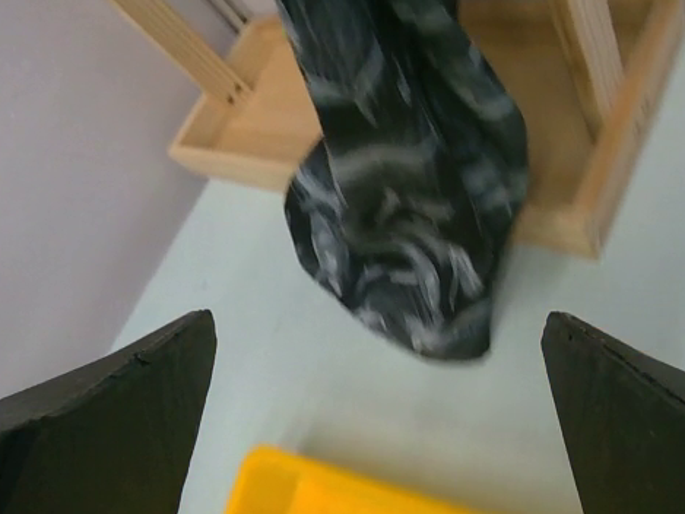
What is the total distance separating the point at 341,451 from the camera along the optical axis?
485 mm

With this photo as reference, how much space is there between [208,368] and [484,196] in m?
0.294

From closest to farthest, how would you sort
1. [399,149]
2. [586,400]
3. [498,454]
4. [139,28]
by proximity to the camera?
[586,400]
[399,149]
[498,454]
[139,28]

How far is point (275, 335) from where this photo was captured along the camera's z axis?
0.588 m

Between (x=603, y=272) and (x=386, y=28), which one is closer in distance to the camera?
(x=386, y=28)

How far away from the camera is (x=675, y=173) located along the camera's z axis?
1.417 feet

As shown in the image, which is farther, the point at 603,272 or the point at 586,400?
the point at 603,272

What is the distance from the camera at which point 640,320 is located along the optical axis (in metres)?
0.397

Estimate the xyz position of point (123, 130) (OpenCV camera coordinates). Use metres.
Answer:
(-0.281, -0.162, 0.753)

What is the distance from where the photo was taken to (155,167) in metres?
0.796

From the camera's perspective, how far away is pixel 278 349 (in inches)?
22.72

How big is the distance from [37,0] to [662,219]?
0.679 metres

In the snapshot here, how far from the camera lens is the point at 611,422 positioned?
0.104 meters

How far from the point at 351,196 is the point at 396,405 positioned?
20.7 centimetres

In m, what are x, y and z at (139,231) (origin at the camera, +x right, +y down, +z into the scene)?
(-0.275, -0.035, 0.798)

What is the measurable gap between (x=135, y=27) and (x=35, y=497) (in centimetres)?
71.7

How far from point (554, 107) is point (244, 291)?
375 mm

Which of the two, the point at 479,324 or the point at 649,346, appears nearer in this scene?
the point at 649,346

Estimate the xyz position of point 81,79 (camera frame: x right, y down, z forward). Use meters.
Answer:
(-0.313, -0.213, 0.705)

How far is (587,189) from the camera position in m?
0.412

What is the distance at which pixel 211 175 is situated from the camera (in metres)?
0.777

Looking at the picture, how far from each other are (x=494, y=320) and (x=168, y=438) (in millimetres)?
376

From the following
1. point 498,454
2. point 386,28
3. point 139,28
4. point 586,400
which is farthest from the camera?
point 139,28
